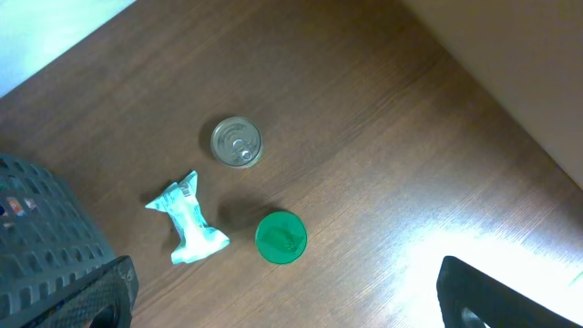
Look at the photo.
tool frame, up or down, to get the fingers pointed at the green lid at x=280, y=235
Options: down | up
down
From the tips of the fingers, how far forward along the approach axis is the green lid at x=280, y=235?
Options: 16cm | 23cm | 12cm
23cm
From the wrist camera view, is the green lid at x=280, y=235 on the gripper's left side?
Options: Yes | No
Yes
